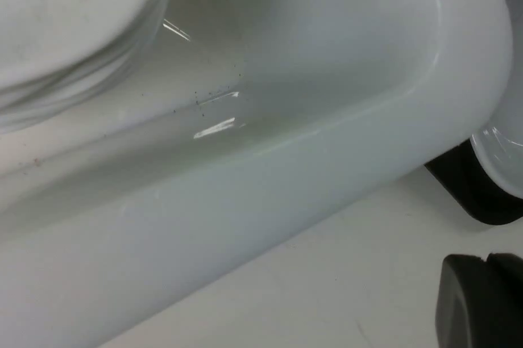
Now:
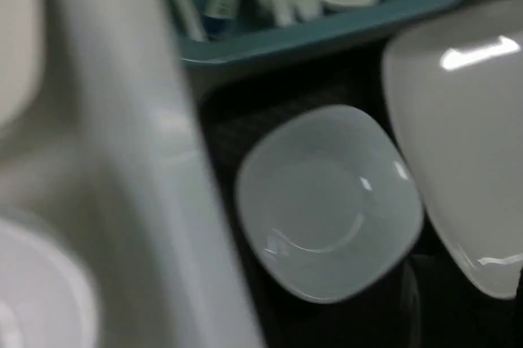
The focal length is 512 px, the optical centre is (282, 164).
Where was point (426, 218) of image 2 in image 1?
out of view
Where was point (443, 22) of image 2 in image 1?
out of view
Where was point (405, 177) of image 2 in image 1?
out of view
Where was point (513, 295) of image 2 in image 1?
on the gripper
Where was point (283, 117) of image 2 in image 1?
out of view
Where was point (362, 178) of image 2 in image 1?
out of view
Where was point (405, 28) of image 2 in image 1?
out of view
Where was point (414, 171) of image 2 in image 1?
out of view
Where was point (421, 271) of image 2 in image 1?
on the gripper
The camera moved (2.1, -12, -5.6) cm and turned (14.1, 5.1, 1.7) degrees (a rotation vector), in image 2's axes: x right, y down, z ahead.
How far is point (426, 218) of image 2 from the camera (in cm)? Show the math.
Same point in image 1: out of view, so can't triangulate
Estimated depth ≈ 37.7 cm
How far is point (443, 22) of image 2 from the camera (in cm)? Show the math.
Same point in image 1: out of view, so can't triangulate
Estimated depth ≈ 42.3 cm
